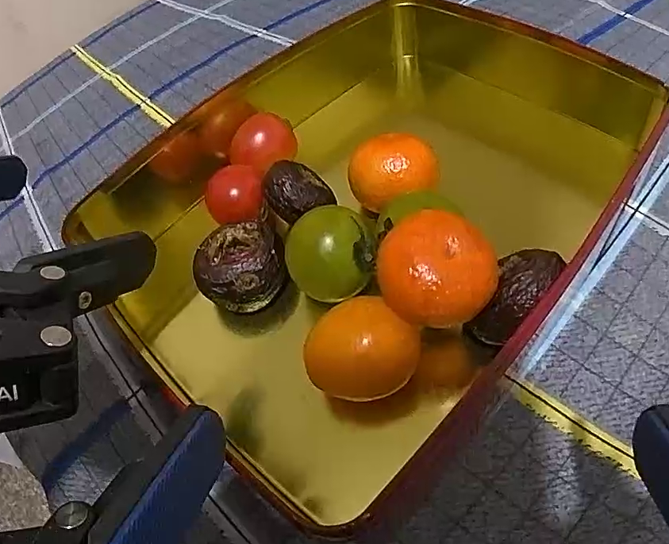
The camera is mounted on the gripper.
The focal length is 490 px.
Prompt: Distance between the point at 37,237 and the point at 137,470 please
Report lengths in cm. A rough figure will do. Answer in a sentence.
Response: I get 25 cm.

Prompt: does the point at 137,470 sit further than 10 cm away from the lens
Return a boolean.
Response: False

Prompt: Estimate the camera's range to the point at 411,179. Report lengths in cm. A rough figure will do. Tell me briefly.
Response: Somewhere near 19 cm.

Prompt: Which is further into the scene, the point at 436,476 or the point at 151,155? Answer in a sentence.
Response: The point at 151,155 is the more distant one.

Prompt: Taking the point at 58,367 as the reference, how far behind it is the point at 37,237 in depth, in cm? A rough figure will do. Tell me briefly.
Response: 18 cm more distance.

